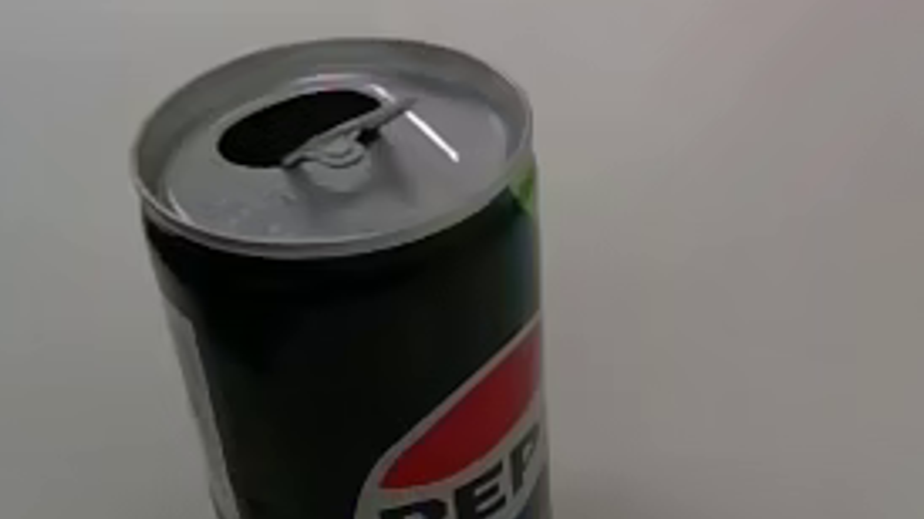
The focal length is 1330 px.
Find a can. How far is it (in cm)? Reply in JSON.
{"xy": [352, 288], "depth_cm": 15.7}
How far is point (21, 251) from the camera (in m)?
0.332
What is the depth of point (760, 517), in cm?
25.5
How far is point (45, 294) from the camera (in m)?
0.317
